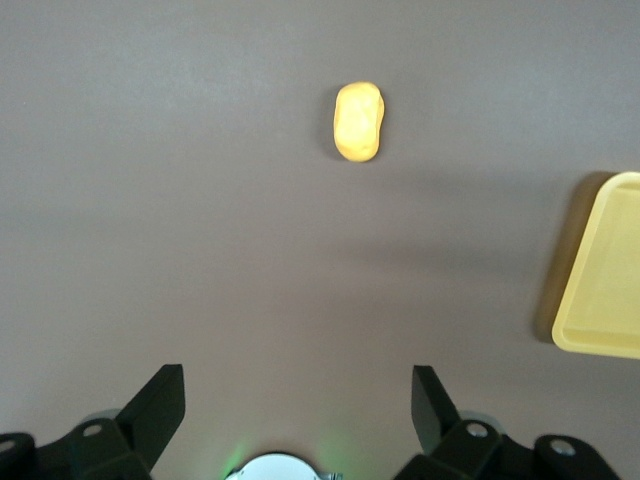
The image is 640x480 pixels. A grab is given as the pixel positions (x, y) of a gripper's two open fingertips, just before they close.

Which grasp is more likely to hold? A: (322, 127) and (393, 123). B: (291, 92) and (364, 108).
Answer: A

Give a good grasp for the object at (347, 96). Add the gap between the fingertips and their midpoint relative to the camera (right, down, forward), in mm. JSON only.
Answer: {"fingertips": [[325, 121], [389, 125]], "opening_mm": 77, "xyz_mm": [42, -146, 468]}

